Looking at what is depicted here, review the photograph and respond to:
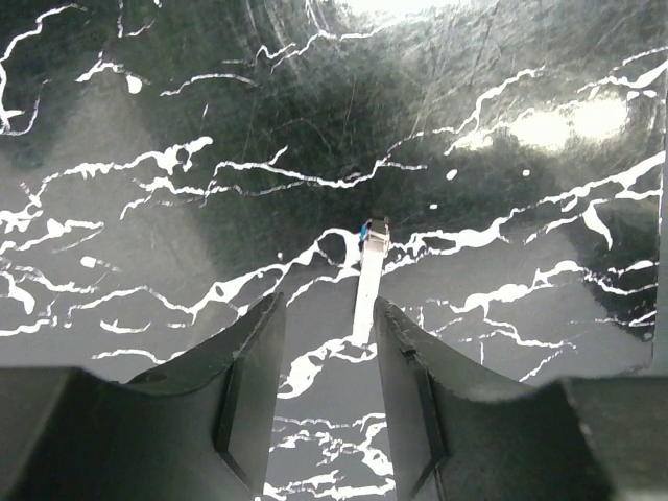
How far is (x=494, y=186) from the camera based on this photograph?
16.9cm

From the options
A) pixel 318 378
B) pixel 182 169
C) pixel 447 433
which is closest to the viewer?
pixel 447 433

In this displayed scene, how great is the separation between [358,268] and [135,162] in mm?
109

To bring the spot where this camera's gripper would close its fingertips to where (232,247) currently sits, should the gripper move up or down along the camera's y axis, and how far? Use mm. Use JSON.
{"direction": "up", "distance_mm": 22}

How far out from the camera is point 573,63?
147 millimetres

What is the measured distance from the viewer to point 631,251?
0.18 m

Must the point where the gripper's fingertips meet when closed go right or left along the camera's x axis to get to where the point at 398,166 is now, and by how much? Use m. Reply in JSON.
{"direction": "right", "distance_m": 0.028}

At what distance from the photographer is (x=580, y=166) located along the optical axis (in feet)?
0.53

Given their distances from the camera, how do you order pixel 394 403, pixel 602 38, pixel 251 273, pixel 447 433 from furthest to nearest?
pixel 251 273
pixel 602 38
pixel 394 403
pixel 447 433

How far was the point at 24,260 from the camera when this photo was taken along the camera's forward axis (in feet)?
0.66

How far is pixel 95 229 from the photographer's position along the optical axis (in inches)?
7.51

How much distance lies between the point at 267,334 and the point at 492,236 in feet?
0.38

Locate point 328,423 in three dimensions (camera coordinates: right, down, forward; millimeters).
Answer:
(-4, 98, 235)

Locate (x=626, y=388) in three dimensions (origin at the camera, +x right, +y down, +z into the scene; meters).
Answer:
(0.024, 0.011, 0.034)

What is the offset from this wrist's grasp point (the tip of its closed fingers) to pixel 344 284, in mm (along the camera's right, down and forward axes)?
(6, -5, 45)

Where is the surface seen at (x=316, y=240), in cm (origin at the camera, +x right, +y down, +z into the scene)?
(-0.9, -0.6, 18.5)

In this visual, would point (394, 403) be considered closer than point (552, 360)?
Yes

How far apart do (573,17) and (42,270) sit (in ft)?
0.84

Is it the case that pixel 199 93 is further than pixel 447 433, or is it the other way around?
pixel 199 93

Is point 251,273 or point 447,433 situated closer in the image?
point 447,433

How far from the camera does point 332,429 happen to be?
23.7 centimetres

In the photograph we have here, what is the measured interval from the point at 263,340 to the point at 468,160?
0.11 meters

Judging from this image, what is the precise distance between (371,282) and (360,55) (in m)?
0.09

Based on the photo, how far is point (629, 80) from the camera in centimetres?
14.8

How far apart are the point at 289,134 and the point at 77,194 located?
4.05 inches

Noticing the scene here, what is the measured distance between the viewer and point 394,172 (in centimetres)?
16.9

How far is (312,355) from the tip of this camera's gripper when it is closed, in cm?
7.4
